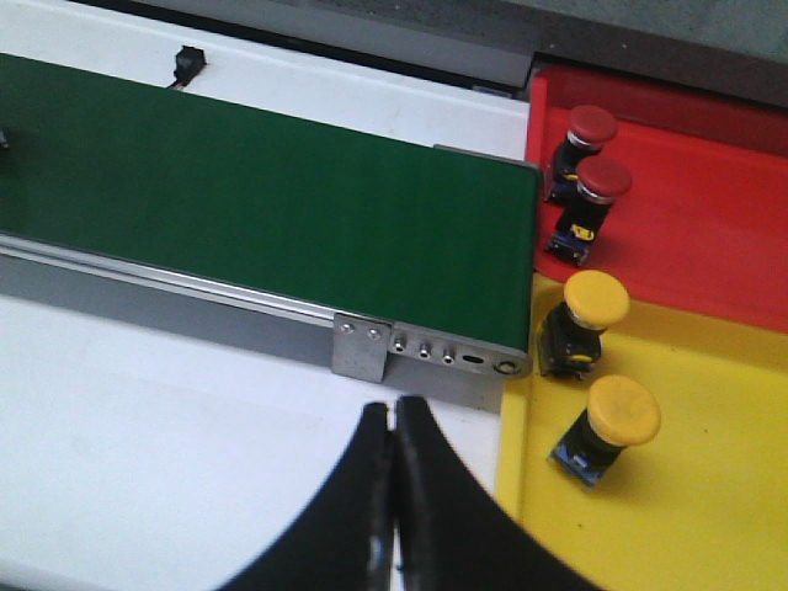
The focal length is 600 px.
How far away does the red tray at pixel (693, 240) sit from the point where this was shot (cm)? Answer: 48.5 centimeters
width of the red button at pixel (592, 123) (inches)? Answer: 1.3 inches
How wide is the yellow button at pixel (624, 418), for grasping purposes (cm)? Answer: 3.6 centimeters
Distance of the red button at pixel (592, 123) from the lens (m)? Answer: 0.443 meters
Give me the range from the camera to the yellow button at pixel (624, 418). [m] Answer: 0.306 meters
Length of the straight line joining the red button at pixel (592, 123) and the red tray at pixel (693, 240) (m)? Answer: 0.132 meters
